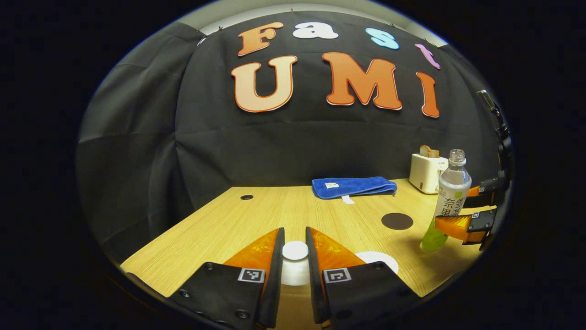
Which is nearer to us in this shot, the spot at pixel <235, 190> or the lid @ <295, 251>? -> the lid @ <295, 251>
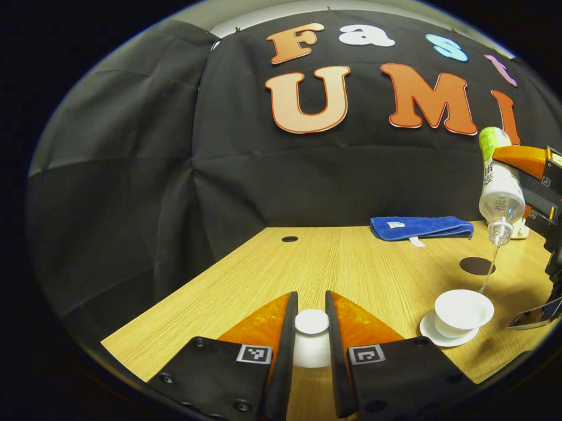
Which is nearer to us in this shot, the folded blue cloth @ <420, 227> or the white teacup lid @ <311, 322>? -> the white teacup lid
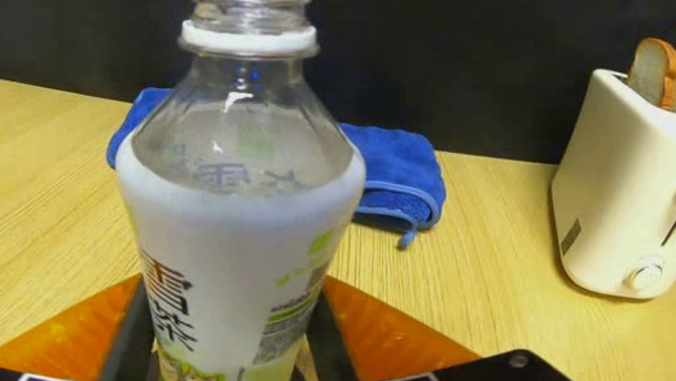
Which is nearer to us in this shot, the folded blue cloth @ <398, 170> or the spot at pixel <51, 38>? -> the folded blue cloth @ <398, 170>
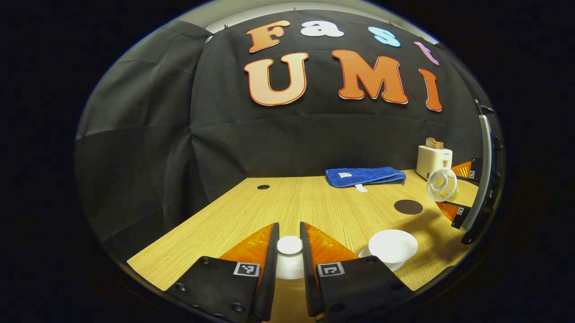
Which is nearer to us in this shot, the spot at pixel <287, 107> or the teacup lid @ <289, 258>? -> the teacup lid @ <289, 258>
